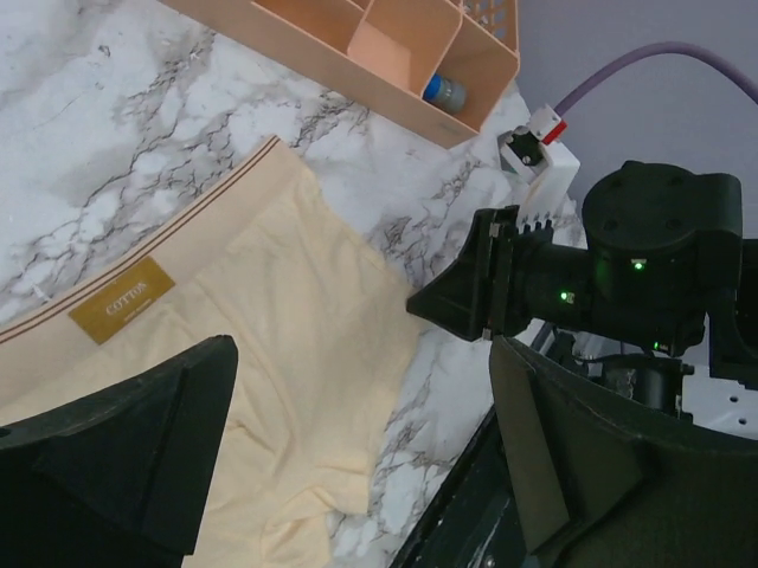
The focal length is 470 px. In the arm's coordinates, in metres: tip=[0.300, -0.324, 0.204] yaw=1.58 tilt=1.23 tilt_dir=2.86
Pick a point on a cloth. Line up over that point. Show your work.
Cloth: at (267, 269)
Going straight down, the gripper lands at: (182, 376)
Error right in the image ≈ 0.051 m
Error up in the image ≈ 0.080 m
Image right, in the arm's axes = (cos(yaw), sin(yaw)) = (cos(1.58), sin(1.58)) = (-0.009, 1.000)
Image up, in the arm's axes = (-sin(yaw), cos(yaw)) = (-1.000, -0.009)
Move = error right × image right + error up × image up = 0.051 × (-0.009, 1.000) + 0.080 × (-1.000, -0.009) = (-0.080, 0.050) m
Goal = tip + move = (0.300, -0.324) + (-0.080, 0.050) = (0.220, -0.274) m
Length of the move = √((-0.080)² + 0.050²) = 0.094 m
Lined up already (within 0.02 m)? 0.094 ≥ 0.02, so no
